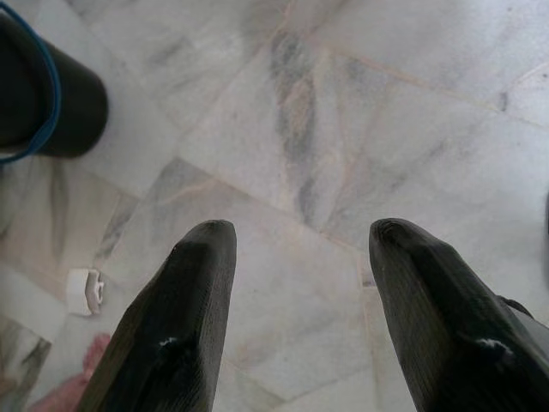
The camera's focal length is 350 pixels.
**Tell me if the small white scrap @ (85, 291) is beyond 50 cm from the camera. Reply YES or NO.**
YES

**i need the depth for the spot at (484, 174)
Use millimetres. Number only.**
577

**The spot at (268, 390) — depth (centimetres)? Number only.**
67.9

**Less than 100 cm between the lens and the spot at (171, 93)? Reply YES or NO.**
YES

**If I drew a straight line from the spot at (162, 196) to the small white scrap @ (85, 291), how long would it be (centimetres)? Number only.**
28.3

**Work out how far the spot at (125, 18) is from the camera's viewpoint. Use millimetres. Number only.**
816

